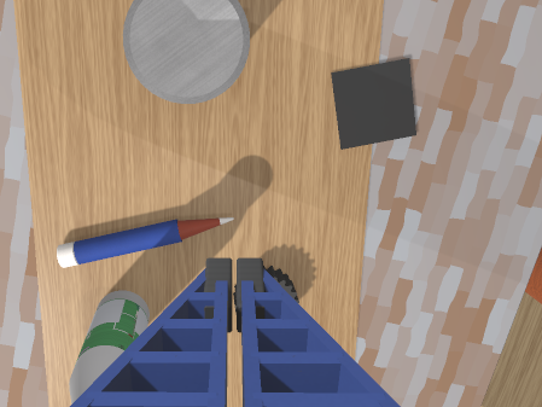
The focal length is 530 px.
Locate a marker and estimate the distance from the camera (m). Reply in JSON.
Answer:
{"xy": [133, 240], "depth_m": 0.402}

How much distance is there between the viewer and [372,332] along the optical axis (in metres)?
0.474

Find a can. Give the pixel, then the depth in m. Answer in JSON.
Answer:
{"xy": [186, 38], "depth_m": 0.266}

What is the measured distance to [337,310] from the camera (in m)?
0.462

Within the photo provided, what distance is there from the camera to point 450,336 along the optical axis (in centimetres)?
48.5

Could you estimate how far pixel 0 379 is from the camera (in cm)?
44.2

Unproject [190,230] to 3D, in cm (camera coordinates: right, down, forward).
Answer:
(-6.3, 2.0, 40.8)

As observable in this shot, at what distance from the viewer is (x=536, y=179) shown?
0.451 meters

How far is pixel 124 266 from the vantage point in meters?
0.426

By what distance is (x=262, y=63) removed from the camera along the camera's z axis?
39.4cm

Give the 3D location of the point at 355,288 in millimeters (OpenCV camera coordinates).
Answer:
(70, 71, 458)

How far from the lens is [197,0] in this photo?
0.858 feet

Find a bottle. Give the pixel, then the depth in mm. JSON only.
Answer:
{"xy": [108, 337], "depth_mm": 362}

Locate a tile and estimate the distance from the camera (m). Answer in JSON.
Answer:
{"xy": [374, 103], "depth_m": 0.412}

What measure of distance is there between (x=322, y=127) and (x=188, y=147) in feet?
0.344
